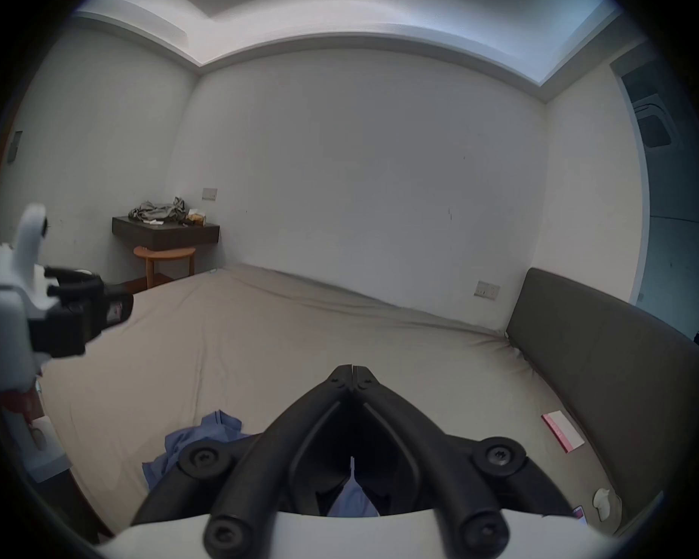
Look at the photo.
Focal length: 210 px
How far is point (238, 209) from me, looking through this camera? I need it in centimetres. 142.8
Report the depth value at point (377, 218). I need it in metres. 1.272
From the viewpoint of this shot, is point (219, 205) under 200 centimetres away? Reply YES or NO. YES
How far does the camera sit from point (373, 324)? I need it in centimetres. 102.4
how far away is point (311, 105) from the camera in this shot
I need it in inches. 45.8
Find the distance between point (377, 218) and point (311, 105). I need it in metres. 0.952
